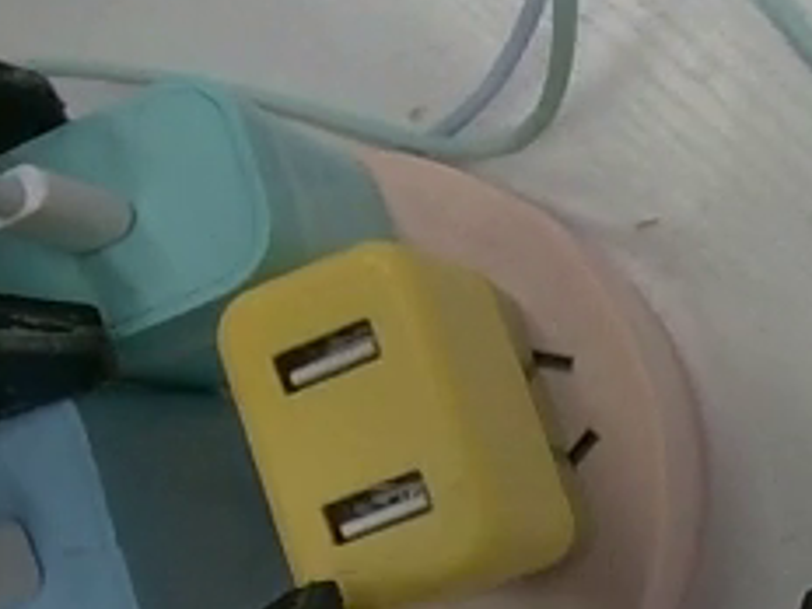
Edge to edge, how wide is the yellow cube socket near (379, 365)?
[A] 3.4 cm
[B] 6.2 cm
A
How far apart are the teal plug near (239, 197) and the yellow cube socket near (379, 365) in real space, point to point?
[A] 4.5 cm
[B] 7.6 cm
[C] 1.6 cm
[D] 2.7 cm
D
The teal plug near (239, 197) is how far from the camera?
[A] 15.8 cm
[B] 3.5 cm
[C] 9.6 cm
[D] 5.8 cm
A
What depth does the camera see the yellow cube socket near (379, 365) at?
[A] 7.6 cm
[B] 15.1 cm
B
